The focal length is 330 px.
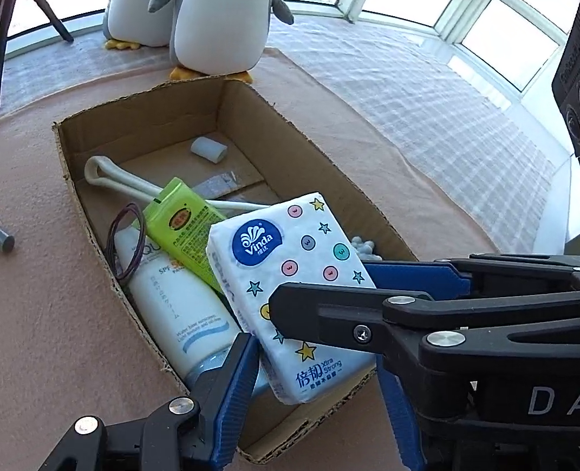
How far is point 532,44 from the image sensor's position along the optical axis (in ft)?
3.182

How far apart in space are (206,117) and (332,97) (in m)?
0.217

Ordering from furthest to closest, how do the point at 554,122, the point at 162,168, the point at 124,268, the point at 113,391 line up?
the point at 554,122, the point at 162,168, the point at 124,268, the point at 113,391

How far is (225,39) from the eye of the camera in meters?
0.331

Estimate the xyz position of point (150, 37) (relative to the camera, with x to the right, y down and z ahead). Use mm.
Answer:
(-203, -283, 385)

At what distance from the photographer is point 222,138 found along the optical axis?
0.315 meters

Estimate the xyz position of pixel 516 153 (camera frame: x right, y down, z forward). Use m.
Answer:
(0.525, -0.203, 0.635)

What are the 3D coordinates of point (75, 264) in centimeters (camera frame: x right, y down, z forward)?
(-15.7, 1.9, 20.6)

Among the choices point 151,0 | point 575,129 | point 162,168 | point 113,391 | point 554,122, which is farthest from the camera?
point 554,122

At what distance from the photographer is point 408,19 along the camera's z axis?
1032 mm

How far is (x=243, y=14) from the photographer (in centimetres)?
32.0

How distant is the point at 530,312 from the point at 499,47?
5.245 ft

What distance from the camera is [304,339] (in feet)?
0.333

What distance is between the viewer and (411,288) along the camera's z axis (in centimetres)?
12.9

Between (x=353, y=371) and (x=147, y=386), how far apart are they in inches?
5.46

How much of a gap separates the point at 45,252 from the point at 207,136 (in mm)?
185

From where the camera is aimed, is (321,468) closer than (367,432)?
Yes

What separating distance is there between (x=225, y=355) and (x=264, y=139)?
0.190m

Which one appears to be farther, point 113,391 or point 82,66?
point 82,66

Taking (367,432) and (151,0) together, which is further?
(151,0)

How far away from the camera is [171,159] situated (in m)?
0.282

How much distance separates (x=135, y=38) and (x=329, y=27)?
1.582ft

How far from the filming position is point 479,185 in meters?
0.456
